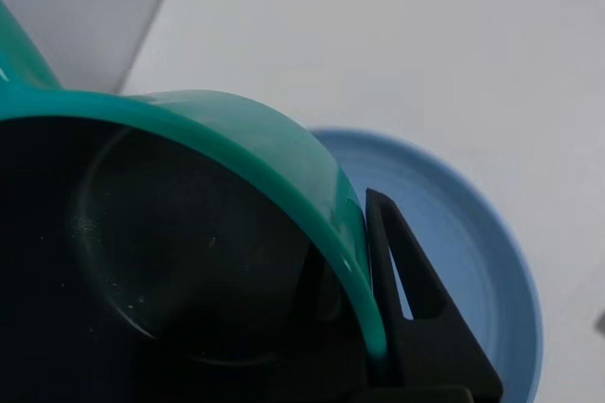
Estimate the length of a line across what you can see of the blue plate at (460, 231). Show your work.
Physical size ≈ 13.6 cm
Edge pixels: (381, 136), (538, 380)
Apparent size = sqrt((538 - 381)^2 + (380 - 136)^2) = 290 px
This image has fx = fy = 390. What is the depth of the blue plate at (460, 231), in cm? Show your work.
Distance = focal length * physical size / apparent size = 390 * 13.6 / 290 = 18.3 cm
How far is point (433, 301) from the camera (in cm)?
6.1
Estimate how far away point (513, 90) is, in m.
0.20
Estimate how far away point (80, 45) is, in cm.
24.1
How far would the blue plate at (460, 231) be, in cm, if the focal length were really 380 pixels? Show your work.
Distance = focal length * physical size / apparent size = 380 * 13.6 / 290 = 17.8 cm
